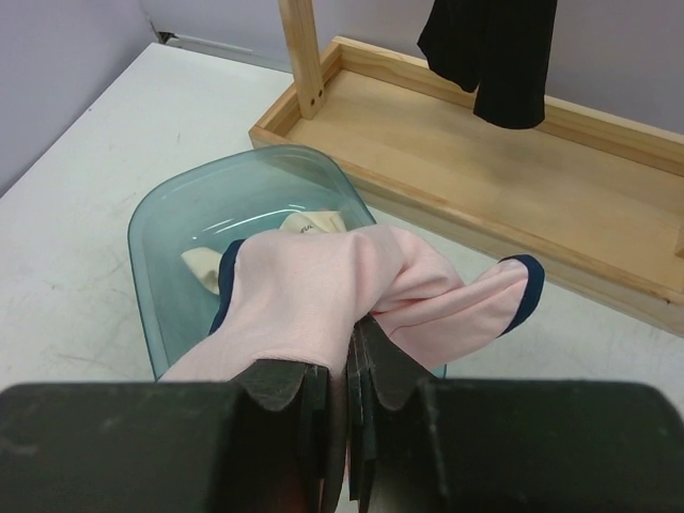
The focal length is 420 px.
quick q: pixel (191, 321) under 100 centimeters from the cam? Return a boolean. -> true
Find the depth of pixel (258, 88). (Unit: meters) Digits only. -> 0.688
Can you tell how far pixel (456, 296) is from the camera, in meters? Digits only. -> 0.149
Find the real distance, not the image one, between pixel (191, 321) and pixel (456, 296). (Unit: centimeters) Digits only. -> 40.8
